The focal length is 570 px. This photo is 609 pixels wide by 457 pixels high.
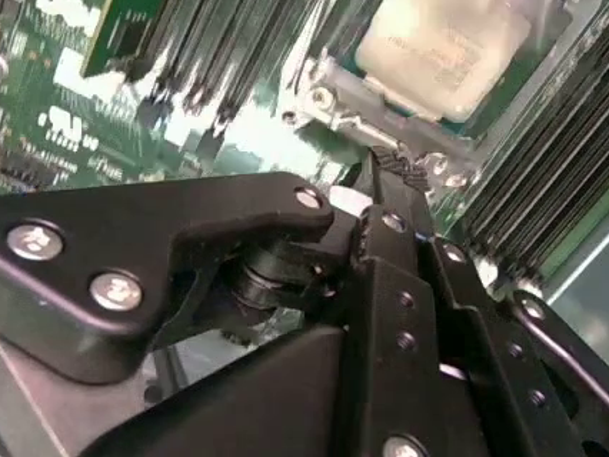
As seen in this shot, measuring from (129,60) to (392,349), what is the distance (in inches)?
5.18

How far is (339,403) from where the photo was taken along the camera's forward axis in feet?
0.24

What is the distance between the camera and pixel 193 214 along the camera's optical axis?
0.299ft

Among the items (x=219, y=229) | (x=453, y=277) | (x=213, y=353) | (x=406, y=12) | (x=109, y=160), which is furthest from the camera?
(x=213, y=353)

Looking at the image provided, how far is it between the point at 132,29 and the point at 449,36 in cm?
9.2

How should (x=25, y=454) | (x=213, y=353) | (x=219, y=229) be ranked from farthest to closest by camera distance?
(x=213, y=353) > (x=219, y=229) > (x=25, y=454)

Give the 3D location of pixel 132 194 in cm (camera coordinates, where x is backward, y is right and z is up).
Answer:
(-8.8, -2.6, 0.5)

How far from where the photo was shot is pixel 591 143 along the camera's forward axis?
0.19 meters

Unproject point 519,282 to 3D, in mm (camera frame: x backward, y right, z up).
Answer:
(-201, 78, -20)

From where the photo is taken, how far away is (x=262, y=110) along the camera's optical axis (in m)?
0.19

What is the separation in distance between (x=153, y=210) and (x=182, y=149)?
11.7 cm

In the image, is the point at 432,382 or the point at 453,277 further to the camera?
the point at 453,277

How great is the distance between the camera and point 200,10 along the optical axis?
17.3 cm

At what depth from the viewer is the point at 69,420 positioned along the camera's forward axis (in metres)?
0.07

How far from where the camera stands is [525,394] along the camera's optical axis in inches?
3.24

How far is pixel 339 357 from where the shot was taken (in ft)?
0.27

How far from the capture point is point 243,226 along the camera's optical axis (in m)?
0.10

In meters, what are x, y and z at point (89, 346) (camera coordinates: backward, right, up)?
(-0.066, -0.024, -0.013)

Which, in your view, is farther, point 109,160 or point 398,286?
point 109,160

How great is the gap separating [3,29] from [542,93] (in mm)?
173

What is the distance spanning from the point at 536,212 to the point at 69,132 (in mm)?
167

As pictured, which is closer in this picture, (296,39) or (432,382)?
(432,382)

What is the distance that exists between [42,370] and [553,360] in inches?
3.41
